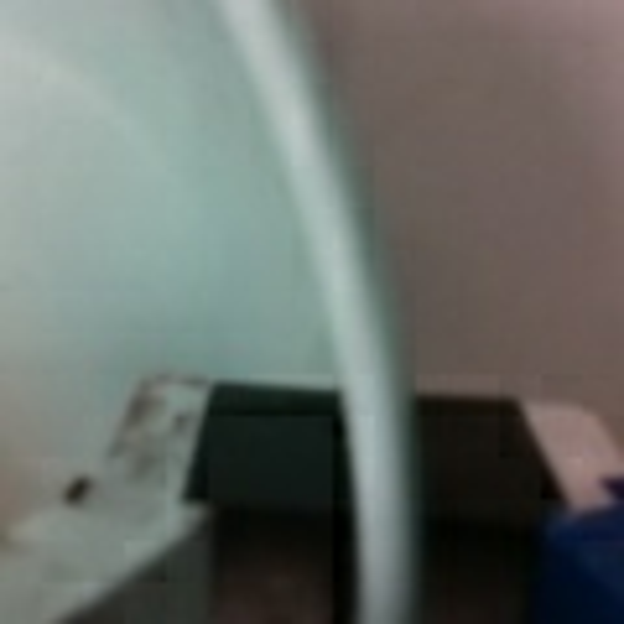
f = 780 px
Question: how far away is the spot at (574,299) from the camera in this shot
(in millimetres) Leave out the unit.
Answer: 112

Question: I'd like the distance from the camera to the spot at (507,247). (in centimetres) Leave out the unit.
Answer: 11.1

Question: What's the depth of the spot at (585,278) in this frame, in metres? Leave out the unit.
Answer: 0.111

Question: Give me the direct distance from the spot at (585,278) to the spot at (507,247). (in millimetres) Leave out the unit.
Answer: 12

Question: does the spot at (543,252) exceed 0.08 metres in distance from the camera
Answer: yes

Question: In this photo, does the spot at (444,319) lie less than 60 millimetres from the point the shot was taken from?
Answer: no

